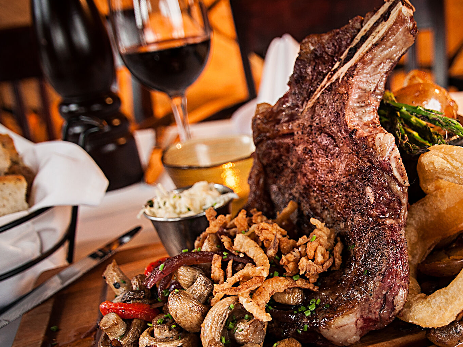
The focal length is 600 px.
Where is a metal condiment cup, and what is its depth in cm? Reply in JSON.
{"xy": [185, 225], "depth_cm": 45.0}
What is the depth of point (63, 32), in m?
0.56
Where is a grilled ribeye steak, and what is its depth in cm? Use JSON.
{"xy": [342, 173], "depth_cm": 39.0}
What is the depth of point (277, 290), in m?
0.37
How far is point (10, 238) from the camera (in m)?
0.46
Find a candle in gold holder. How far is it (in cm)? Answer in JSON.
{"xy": [212, 163], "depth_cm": 54.2}
